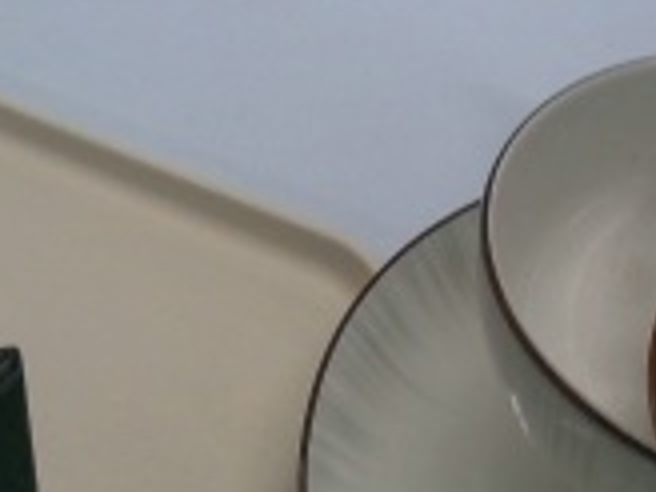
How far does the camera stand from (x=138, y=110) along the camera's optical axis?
310mm

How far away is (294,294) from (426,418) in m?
0.058

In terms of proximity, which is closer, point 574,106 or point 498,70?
point 574,106

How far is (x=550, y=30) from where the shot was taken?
0.326m

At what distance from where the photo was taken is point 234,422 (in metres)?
0.223

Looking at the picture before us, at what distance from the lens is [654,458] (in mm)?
131

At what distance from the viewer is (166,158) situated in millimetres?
293

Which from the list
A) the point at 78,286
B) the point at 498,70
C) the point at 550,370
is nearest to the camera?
the point at 550,370

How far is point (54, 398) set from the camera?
0.231 metres

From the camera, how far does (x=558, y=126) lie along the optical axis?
0.626ft

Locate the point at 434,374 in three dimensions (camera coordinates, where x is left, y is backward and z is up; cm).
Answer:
(-2.7, -21.6, -3.2)

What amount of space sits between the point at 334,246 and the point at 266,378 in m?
0.043

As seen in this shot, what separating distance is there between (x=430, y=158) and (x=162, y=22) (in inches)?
4.89

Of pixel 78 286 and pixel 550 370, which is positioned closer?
pixel 550 370

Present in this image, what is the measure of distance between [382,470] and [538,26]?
197 mm

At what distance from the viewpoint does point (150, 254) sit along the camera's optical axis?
0.262 meters

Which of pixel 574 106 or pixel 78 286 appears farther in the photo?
pixel 78 286

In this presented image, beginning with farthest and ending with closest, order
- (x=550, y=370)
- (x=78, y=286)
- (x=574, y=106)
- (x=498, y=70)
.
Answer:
(x=498, y=70) > (x=78, y=286) > (x=574, y=106) > (x=550, y=370)

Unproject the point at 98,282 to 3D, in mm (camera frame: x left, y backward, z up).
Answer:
(67, -257, -11)

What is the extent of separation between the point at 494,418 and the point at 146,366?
94mm

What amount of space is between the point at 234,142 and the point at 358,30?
0.234 ft

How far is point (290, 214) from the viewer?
0.838ft

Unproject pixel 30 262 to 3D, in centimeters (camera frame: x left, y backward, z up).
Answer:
(8.9, -26.3, -0.5)
